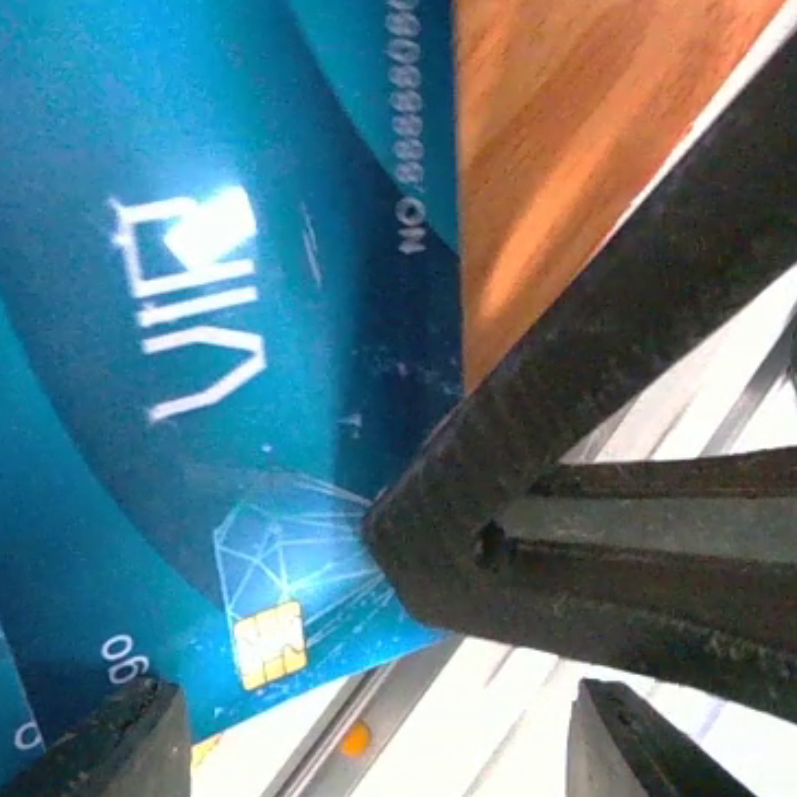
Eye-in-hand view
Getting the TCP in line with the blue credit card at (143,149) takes two centimetres left and six centimetres up.
